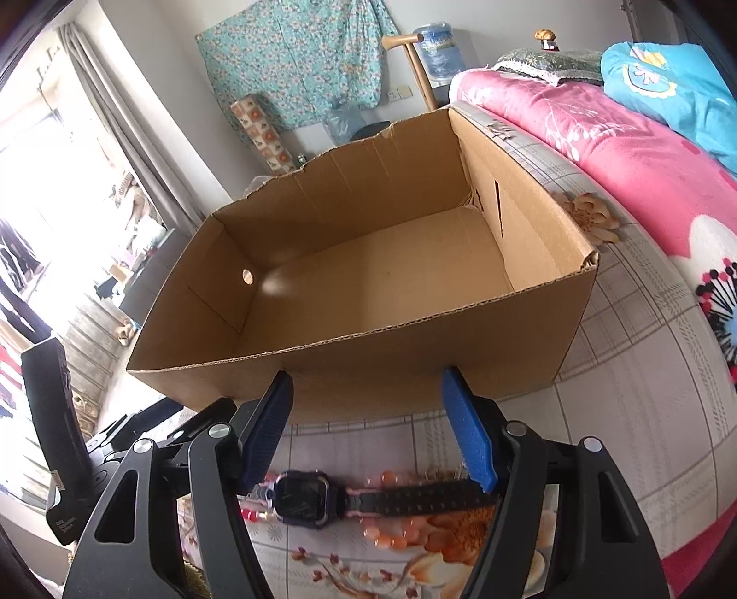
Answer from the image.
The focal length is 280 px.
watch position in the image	(302, 498)
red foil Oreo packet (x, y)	Not in the image.
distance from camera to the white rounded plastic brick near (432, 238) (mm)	White rounded plastic brick not visible.
